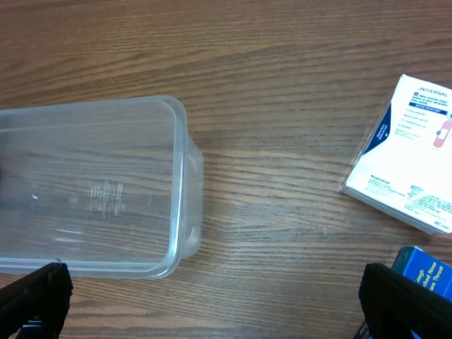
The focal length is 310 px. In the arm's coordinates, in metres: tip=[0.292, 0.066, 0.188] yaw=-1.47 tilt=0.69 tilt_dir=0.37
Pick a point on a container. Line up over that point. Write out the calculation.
Container: at (181, 188)
Going straight down, the gripper lands at: (257, 255)
Offset right in the image ≈ -0.045 m
Offset up in the image ≈ 0.048 m
Image right, in the arm's axes = (cos(yaw), sin(yaw)) = (cos(-1.47), sin(-1.47)) = (0.101, -0.995)
Image up, in the arm's axes = (-sin(yaw), cos(yaw)) = (0.995, 0.101)
Move = offset right × image right + offset up × image up = -0.045 × (0.101, -0.995) + 0.048 × (0.995, 0.101) = (0.043, 0.050) m
Goal = tip + move = (0.292, 0.066) + (0.043, 0.050) = (0.335, 0.116) m
Distance to move = √(0.043² + 0.050²) = 0.066 m
Lined up before the move (within 0.02 m)? 0.066 ≥ 0.02, so no
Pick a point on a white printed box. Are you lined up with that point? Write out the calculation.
White printed box: at (426, 154)
Going straight down, the gripper lands at: (257, 255)
Offset right in the image ≈ 0.135 m
Offset up in the image ≈ 0.079 m
Image right, in the arm's axes = (cos(yaw), sin(yaw)) = (cos(-1.47), sin(-1.47)) = (0.101, -0.995)
Image up, in the arm's axes = (-sin(yaw), cos(yaw)) = (0.995, 0.101)
Move = offset right × image right + offset up × image up = 0.135 × (0.101, -0.995) + 0.079 × (0.995, 0.101) = (0.092, -0.126) m
Goal = tip + move = (0.292, 0.066) + (0.092, -0.126) = (0.384, -0.060) m
Distance to move = √(0.092² + (-0.126)²) = 0.156 m
Lined up (within 0.02 m)? 0.156 ≥ 0.02, so no
